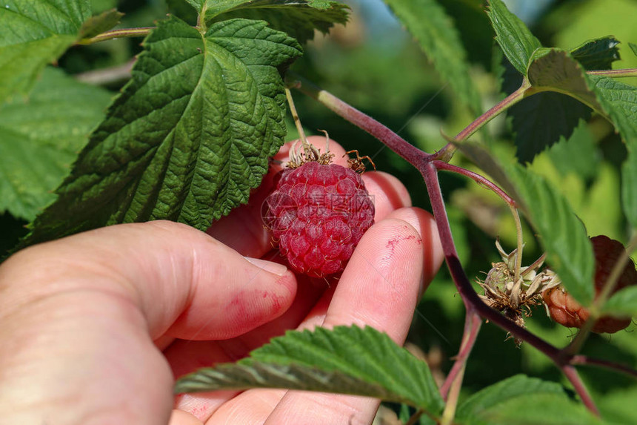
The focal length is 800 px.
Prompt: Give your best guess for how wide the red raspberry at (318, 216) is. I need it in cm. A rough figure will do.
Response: 2

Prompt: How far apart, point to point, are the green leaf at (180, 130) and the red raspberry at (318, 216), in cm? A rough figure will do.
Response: 3

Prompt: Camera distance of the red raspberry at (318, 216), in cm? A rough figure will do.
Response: 15

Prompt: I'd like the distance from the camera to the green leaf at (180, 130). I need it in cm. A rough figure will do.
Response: 14

